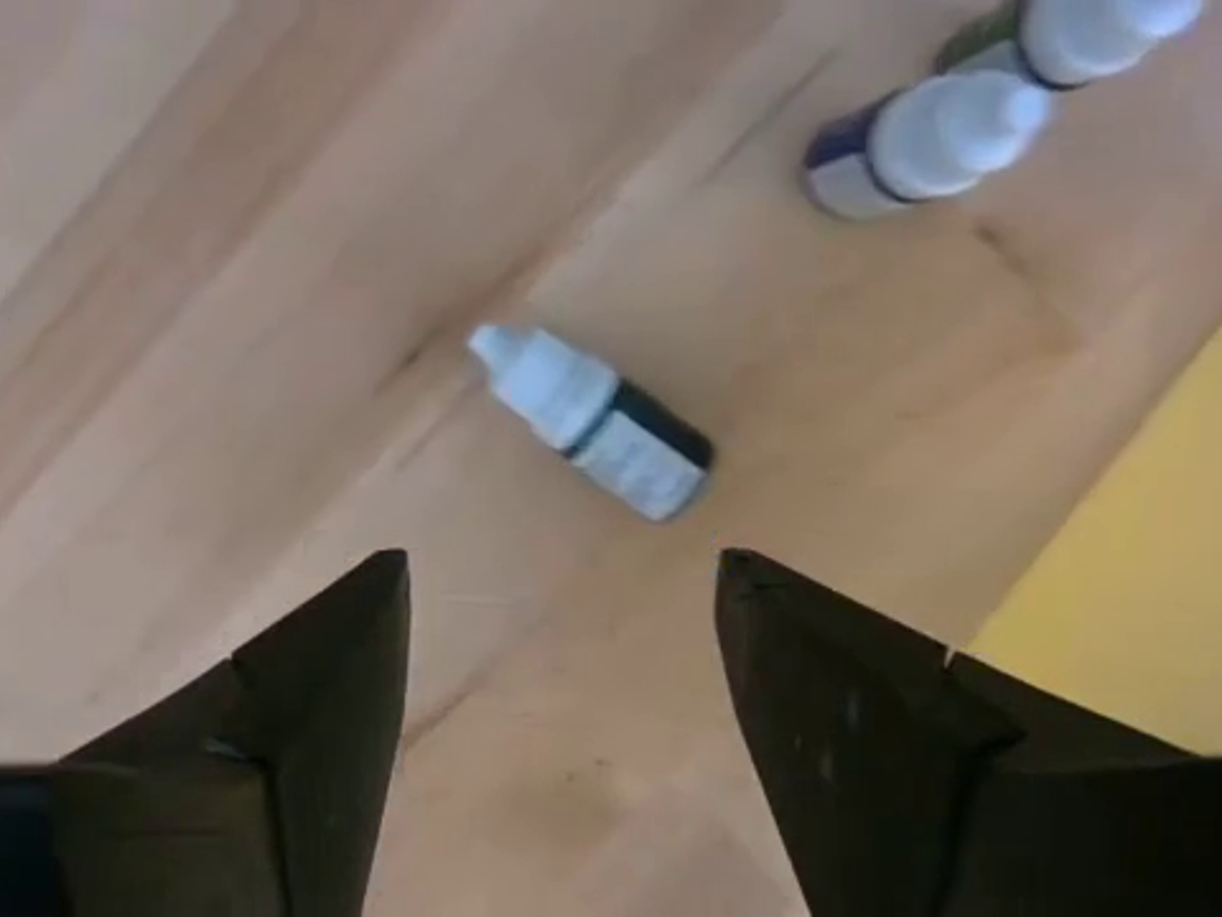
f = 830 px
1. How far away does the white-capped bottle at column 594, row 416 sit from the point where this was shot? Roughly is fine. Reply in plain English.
It's roughly 15 cm from the lens.
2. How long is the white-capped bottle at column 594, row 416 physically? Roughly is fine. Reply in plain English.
Roughly 5 cm.
